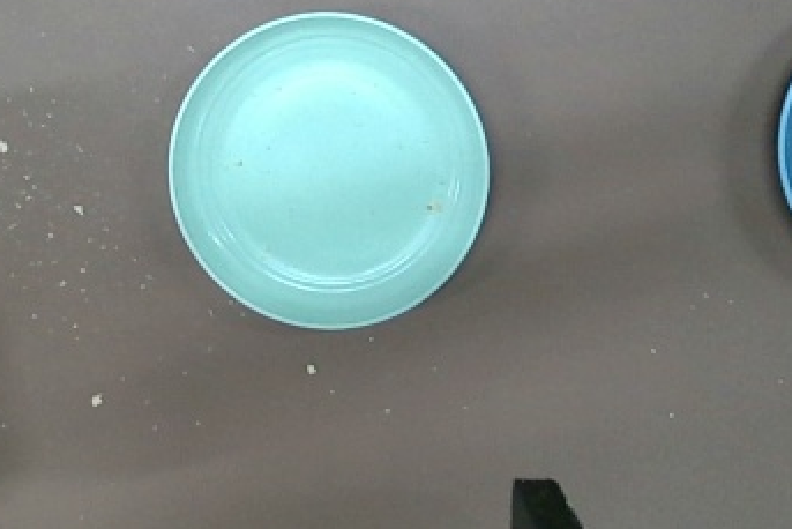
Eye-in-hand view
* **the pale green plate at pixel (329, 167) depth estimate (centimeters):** 56.4
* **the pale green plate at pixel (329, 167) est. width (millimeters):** 198
